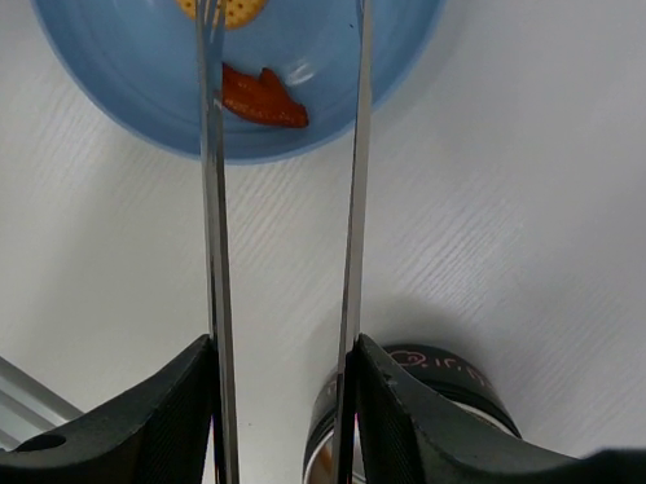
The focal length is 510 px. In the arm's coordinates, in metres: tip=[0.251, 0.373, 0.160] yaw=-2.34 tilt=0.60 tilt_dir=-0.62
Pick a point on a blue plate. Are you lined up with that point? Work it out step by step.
Blue plate: at (111, 18)
Going straight down, the gripper lands at: (310, 236)
Gap right in the image: about -0.104 m
Gap up in the image: about 0.113 m
Image right, in the arm's axes = (cos(yaw), sin(yaw)) = (cos(-2.34), sin(-2.34)) = (-0.696, -0.718)
Image up, in the arm's axes = (-sin(yaw), cos(yaw)) = (0.718, -0.696)
Move = gap right * image right + gap up * image up = -0.104 * (-0.696, -0.718) + 0.113 * (0.718, -0.696) = (0.154, -0.004) m
New position = tip + move = (0.251, 0.373) + (0.154, -0.004) = (0.405, 0.369) m
Distance to move = sqrt(0.154^2 + (-0.004)^2) = 0.154 m
Lined up (within 0.02 m)? 0.154 >= 0.02, so no
